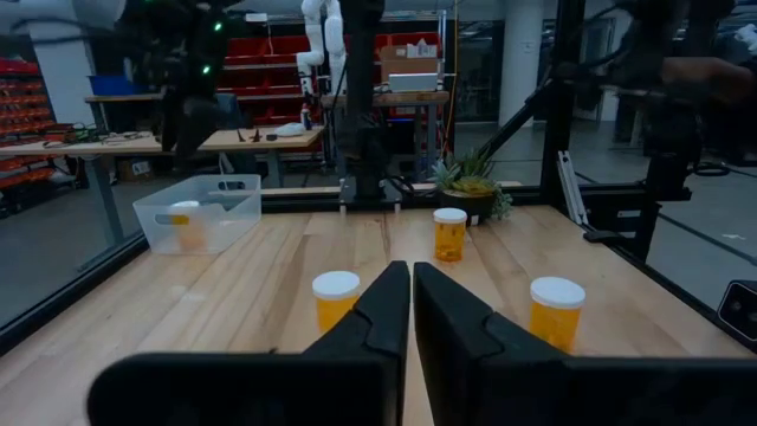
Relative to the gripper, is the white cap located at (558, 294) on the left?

no

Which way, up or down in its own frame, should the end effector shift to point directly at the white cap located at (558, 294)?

down

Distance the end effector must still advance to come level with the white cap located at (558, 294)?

19.8 cm

